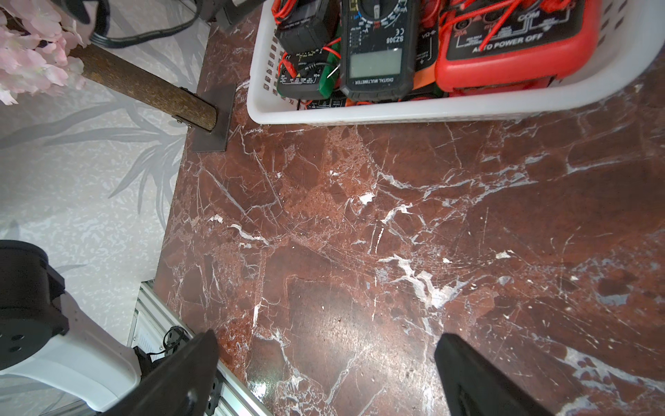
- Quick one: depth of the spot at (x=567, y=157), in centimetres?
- Maybe 21.5 cm.
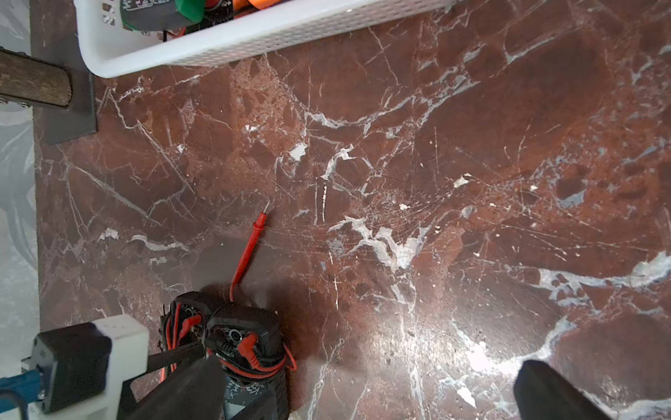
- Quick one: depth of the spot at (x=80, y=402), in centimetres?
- Maybe 19.2 cm.
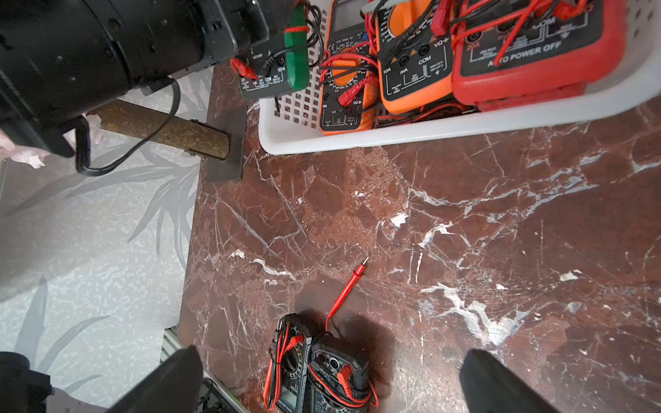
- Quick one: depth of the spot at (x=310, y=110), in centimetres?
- Maybe 38.7 cm.
